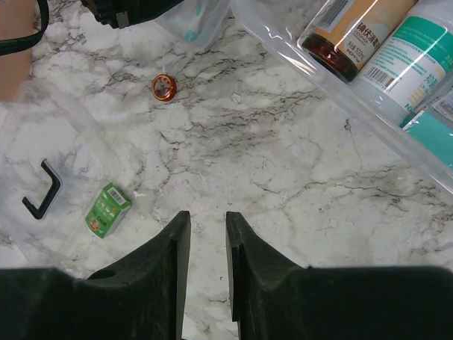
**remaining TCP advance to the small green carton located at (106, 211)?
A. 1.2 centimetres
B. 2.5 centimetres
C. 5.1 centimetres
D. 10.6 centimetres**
D. 10.6 centimetres

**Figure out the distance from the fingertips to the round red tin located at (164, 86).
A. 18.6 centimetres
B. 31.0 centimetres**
A. 18.6 centimetres

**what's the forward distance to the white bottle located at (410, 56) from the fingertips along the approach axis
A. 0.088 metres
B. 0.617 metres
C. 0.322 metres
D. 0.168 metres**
A. 0.088 metres

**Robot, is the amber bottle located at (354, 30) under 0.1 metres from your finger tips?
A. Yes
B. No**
B. No

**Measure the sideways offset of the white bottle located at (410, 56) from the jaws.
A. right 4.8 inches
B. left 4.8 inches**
A. right 4.8 inches

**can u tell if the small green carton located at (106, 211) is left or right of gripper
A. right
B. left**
B. left

